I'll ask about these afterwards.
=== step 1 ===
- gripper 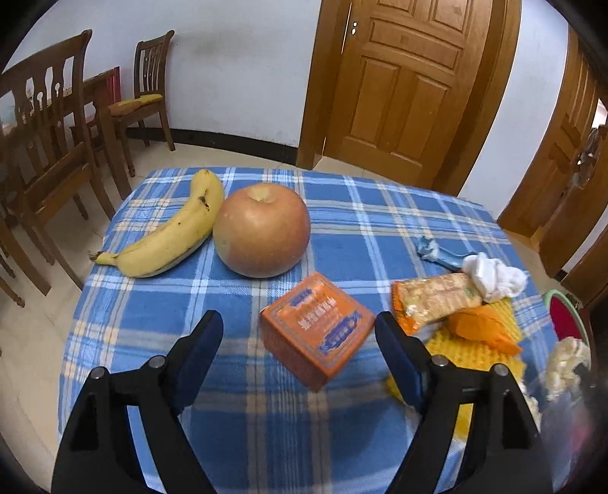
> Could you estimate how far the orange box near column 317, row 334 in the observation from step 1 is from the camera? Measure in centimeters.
10.9cm
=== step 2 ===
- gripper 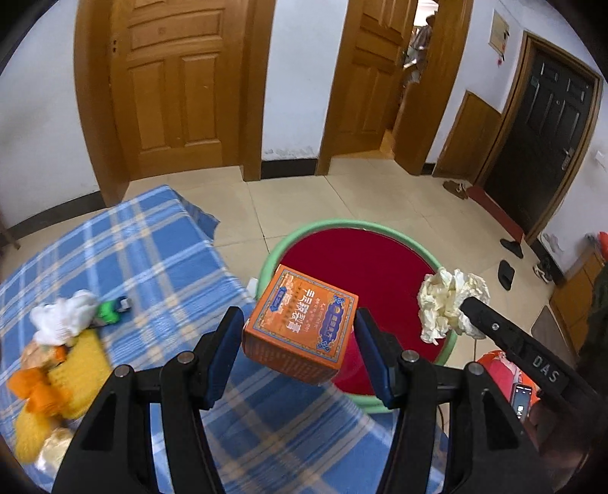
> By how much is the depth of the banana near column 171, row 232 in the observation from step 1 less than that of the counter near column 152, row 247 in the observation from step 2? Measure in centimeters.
7.4cm
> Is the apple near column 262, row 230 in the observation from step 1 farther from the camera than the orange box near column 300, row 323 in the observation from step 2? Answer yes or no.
yes
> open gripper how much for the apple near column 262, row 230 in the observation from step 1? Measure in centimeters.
6.7cm
